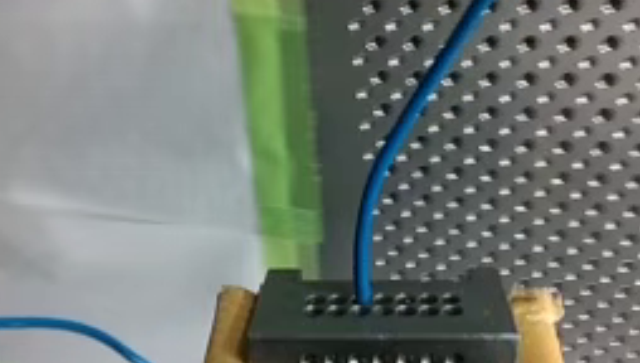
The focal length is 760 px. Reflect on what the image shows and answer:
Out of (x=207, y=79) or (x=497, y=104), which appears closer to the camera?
(x=497, y=104)

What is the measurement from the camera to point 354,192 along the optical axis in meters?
0.466

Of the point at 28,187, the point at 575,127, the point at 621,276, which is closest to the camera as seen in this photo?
the point at 575,127

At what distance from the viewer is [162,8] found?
0.439 m

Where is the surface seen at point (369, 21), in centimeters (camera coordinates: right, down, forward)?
(2.6, -8.5, 40.4)

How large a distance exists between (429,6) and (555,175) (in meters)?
0.120

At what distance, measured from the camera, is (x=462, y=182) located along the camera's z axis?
44.1 cm

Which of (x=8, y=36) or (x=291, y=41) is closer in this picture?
(x=291, y=41)

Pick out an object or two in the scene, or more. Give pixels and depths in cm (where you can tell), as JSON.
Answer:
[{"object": "connector", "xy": [381, 339], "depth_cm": 11.0}, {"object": "blue cable", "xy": [394, 134]}]

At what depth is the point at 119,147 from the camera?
1.664ft

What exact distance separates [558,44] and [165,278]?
1.061 feet

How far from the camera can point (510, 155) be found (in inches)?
16.65

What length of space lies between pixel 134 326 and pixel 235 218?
0.501 ft

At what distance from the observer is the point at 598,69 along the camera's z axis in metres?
0.384

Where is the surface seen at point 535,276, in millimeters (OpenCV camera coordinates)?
(134, 59, 464)

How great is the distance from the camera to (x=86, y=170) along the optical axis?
20.83 inches

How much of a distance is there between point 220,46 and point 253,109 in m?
0.041

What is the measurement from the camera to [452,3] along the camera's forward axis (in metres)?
0.391
